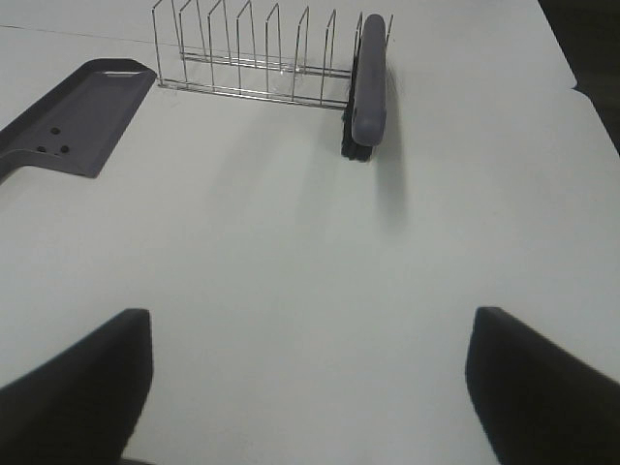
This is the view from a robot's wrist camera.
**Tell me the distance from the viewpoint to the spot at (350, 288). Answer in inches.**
18 in

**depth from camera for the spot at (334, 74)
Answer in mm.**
711 mm

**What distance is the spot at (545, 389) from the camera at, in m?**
0.09 m

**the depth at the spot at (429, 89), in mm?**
692 mm

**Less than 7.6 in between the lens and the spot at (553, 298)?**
No

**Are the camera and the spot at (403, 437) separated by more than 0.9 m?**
No

